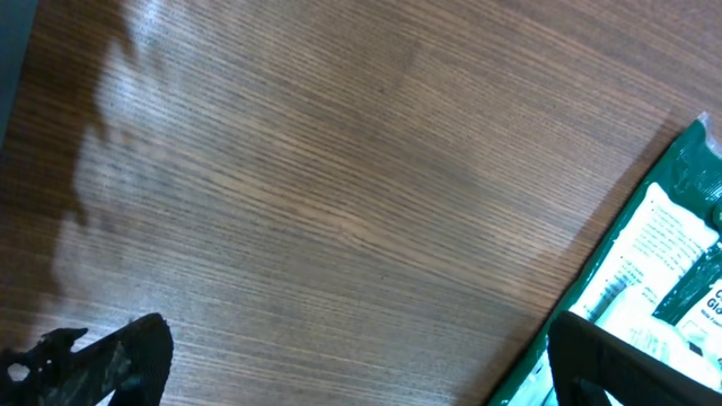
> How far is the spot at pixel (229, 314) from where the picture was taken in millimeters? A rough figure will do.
171
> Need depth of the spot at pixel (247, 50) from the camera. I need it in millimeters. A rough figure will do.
157
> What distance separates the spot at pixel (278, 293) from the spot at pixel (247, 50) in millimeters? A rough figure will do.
111
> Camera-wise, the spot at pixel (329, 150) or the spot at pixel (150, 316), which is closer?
spot at pixel (150, 316)
